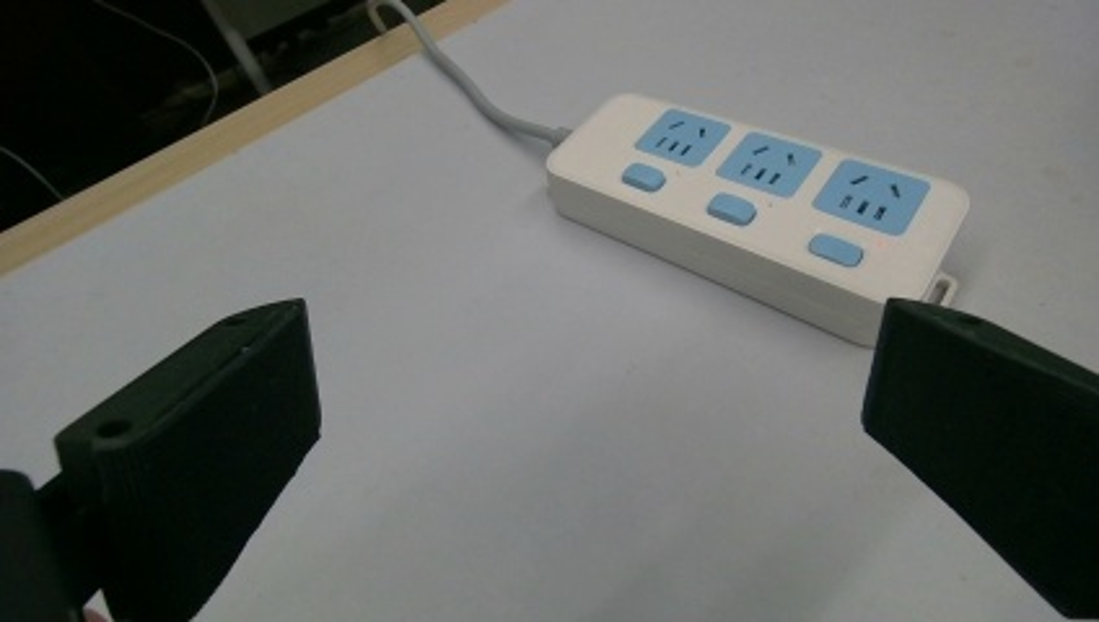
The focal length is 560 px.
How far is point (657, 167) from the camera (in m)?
0.254
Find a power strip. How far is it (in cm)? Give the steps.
Location: (815, 226)
Edges: (548, 162), (939, 273)
Size in pixels = √((939 − 548)² + (273 − 162)²) = 406 px
True size ≈ 16.6 cm
Distance from the camera = focal length × true size ÷ size in pixels = 560 × 16.6 ÷ 406 = 22.9 cm
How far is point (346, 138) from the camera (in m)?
0.365
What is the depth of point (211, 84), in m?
1.592
